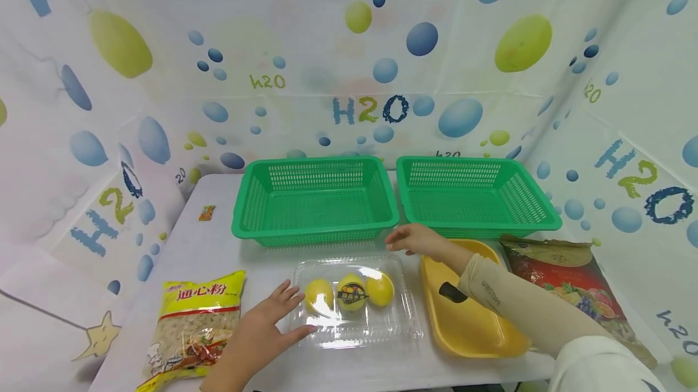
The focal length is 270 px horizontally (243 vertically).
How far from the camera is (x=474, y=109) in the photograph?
2.366 feet

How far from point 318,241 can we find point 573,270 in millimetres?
556

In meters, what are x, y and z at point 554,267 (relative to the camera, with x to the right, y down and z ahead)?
(0.438, 0.170, 0.552)

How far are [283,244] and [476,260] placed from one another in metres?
0.415

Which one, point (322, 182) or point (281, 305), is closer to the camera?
point (281, 305)

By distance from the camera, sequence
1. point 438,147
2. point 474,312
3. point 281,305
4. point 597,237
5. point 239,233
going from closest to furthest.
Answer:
point 281,305
point 474,312
point 239,233
point 597,237
point 438,147

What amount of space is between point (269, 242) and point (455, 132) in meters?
0.612

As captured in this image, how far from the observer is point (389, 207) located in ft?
1.971

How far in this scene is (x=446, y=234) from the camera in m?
0.648

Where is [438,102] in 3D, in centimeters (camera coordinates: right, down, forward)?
(23.6, -27.3, 69.3)

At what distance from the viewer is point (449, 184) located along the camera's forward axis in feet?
2.521

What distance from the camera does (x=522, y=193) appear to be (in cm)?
68.3

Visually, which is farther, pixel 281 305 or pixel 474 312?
pixel 474 312

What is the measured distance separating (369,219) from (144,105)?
1.981 ft

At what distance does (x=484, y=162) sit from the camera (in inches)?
29.61

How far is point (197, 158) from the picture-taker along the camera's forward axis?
821 millimetres

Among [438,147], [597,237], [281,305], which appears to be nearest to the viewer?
[281,305]

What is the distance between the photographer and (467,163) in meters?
0.754

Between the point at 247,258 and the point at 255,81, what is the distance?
0.450 m

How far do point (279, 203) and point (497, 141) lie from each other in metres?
0.666

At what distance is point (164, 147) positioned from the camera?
691 mm

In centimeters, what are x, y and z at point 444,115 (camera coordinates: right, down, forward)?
(26.4, -24.8, 73.0)

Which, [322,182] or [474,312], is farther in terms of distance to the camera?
[322,182]
